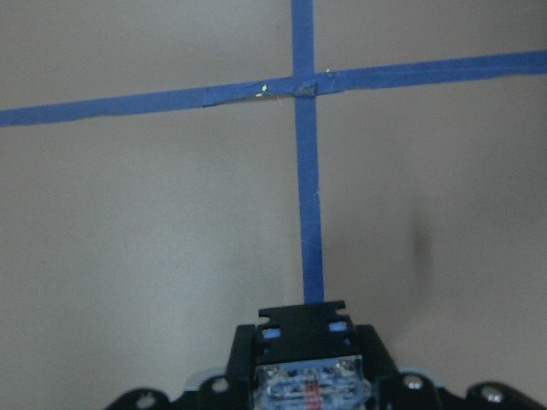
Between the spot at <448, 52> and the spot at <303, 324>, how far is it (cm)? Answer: Approx. 13 centimeters.
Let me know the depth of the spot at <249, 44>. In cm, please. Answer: Approx. 19 centimeters.
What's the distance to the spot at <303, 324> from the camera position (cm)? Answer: Approx. 14 centimeters.
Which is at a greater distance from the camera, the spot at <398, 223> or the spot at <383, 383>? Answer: The spot at <398, 223>.
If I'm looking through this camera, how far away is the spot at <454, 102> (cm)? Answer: Approx. 17 centimeters.
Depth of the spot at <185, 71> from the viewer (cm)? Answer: Approx. 20 centimeters.
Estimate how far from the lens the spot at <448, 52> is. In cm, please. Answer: Approx. 17 centimeters.
